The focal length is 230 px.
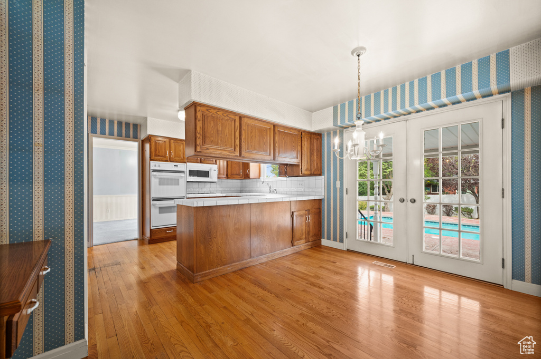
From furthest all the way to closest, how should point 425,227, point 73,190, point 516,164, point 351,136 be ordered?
1. point 351,136
2. point 425,227
3. point 516,164
4. point 73,190

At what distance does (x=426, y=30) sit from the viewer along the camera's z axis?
2.07 metres

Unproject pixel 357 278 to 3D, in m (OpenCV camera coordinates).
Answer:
(1.08, 1.24, 2.85)

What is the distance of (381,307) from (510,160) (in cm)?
220

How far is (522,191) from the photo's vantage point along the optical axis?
2496mm

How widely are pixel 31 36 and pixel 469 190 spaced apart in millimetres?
4363

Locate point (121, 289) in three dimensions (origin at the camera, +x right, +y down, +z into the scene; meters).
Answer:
(-1.69, 1.25, 2.59)

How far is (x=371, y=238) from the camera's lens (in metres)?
3.79

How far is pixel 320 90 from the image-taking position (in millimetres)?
3412

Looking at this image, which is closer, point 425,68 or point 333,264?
point 425,68

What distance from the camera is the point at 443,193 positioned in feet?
9.95

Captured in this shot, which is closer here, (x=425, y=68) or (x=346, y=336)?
(x=346, y=336)

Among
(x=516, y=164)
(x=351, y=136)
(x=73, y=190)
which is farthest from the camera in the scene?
(x=351, y=136)

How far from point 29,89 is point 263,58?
1991 mm

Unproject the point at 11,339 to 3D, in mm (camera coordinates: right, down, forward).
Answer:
(-850, 526, 751)

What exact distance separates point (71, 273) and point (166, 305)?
3.08ft

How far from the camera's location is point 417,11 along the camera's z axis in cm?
186

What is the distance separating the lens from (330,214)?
4.35 m

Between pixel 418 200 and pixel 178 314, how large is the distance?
3290mm

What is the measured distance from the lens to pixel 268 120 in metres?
3.76

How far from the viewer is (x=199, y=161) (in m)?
5.42

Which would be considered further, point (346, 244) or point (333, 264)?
point (346, 244)

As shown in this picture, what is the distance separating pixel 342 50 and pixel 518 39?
5.45ft
